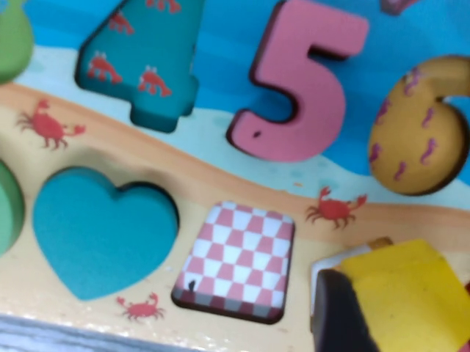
How much jaw opening does the teal heart require (cm)? Just the number.
2.8

What's the distance from my viewpoint to the teal heart (cm)? Just the number.
9.5

